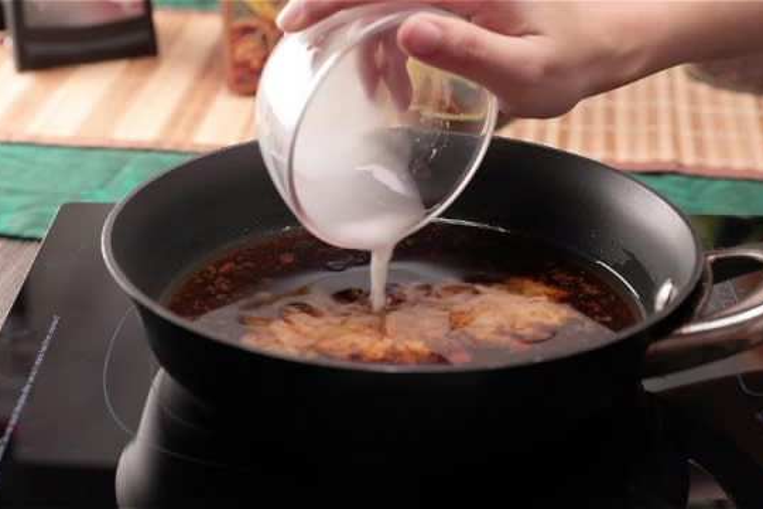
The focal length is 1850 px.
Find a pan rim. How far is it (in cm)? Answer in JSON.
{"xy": [406, 369], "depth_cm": 67.0}
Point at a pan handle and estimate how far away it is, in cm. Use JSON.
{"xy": [762, 306], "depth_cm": 74.4}
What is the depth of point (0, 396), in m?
0.799
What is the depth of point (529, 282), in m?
0.860
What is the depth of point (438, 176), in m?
0.851
